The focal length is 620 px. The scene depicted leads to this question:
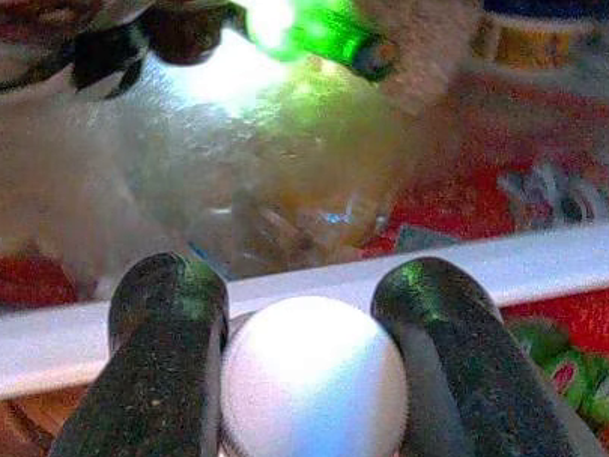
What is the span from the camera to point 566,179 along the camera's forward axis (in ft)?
1.446

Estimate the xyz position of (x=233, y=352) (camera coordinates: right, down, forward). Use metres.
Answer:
(-0.010, 0.017, 0.082)

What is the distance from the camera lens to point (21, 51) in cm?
38.2

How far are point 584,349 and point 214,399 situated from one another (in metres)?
0.331

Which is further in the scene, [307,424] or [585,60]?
[585,60]

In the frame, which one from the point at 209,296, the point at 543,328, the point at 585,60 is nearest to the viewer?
the point at 209,296

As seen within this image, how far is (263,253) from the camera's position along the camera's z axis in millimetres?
423

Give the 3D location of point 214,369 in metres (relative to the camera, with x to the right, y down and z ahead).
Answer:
(-0.011, 0.017, 0.075)

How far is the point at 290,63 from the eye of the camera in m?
0.511

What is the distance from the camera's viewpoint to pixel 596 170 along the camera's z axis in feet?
1.445

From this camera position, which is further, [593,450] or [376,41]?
[376,41]

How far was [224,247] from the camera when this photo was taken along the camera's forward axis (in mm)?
421

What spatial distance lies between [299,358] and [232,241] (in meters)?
0.346

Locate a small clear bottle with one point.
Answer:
[315,397]

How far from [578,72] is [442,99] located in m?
0.117

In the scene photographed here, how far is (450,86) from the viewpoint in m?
0.491

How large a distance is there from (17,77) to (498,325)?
0.389m

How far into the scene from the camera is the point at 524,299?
0.294m
